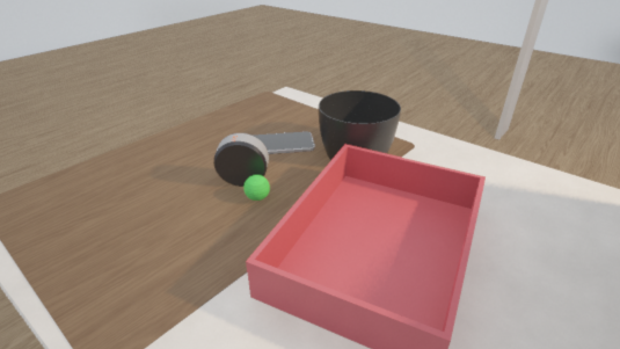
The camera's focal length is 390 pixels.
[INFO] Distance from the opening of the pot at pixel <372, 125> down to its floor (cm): 9
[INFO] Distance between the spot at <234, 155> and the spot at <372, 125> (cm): 22
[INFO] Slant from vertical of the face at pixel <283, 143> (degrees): 90
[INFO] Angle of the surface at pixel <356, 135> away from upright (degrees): 4
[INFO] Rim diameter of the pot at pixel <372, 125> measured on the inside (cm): 14
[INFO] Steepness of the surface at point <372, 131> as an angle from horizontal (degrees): 88
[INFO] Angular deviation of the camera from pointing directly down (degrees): 56
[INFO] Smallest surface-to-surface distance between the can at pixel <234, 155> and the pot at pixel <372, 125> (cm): 11
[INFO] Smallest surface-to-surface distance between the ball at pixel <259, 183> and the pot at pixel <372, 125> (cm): 13
